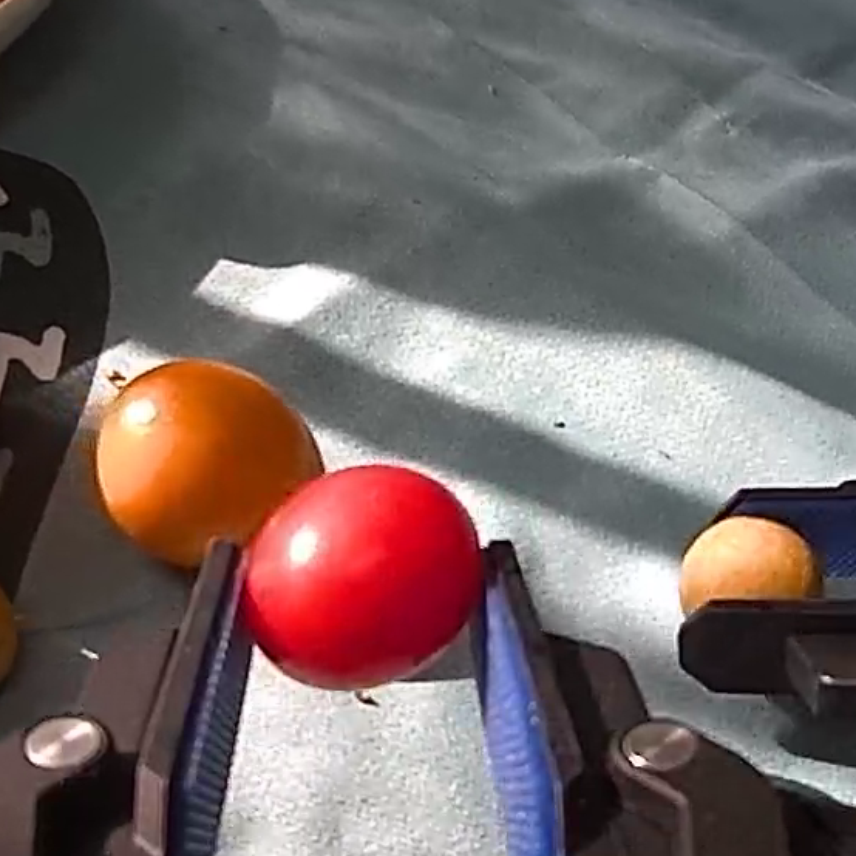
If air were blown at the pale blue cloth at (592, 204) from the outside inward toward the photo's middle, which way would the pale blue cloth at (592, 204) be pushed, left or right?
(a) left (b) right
(a) left
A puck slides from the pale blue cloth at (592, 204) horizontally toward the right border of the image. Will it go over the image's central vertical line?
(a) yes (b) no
(b) no
